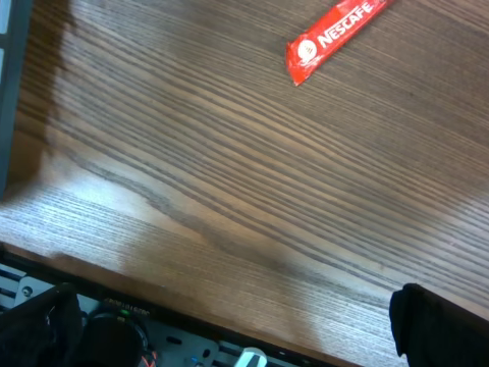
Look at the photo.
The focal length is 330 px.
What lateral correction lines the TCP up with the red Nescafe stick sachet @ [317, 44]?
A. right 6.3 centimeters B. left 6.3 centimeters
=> A
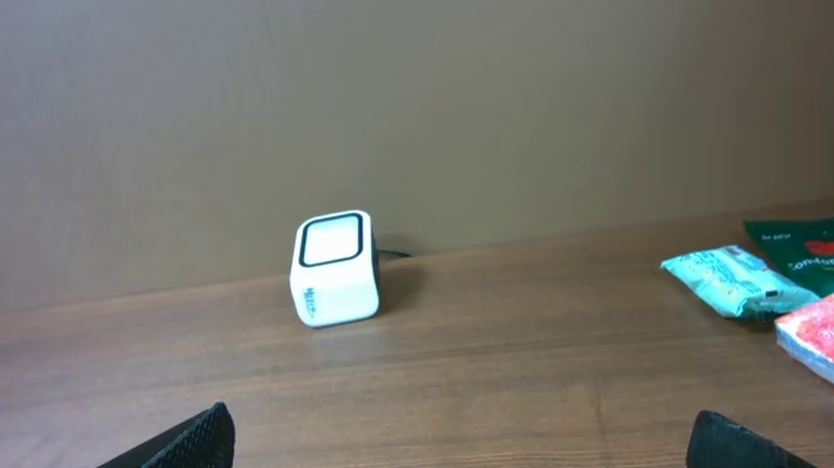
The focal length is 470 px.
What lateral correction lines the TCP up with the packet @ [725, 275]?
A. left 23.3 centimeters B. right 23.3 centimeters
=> B
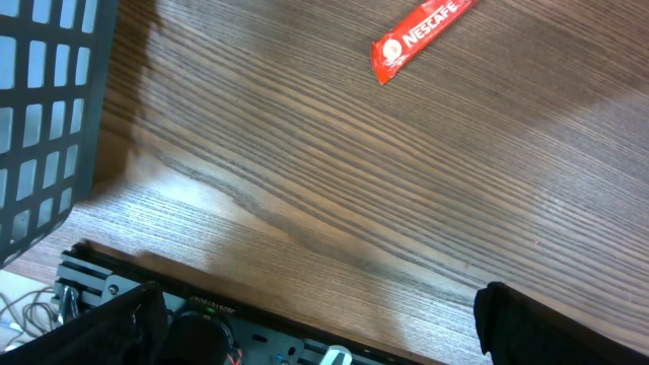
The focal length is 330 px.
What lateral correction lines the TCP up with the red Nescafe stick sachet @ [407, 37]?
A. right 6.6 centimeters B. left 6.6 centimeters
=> A
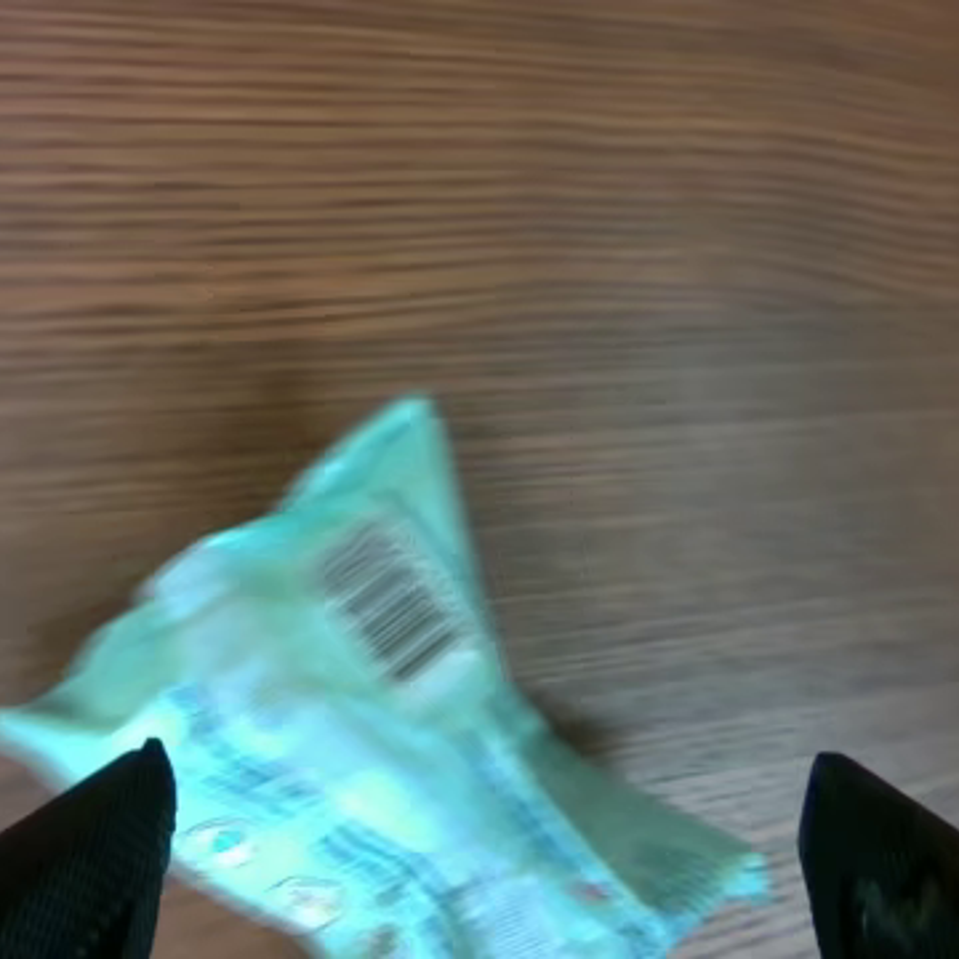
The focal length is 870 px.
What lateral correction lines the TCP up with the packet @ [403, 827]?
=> left 1.3 centimeters
